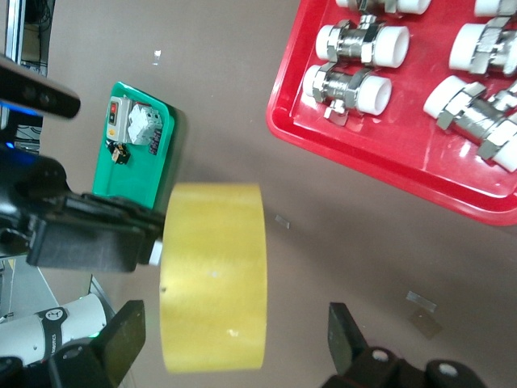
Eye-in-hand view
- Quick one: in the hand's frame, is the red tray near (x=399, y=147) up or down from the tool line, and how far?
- Up: 92 millimeters
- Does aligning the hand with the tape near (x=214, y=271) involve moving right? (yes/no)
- No
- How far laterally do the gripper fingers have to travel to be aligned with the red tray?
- Right: 176 millimeters
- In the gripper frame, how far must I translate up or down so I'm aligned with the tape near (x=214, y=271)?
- Up: 23 millimeters
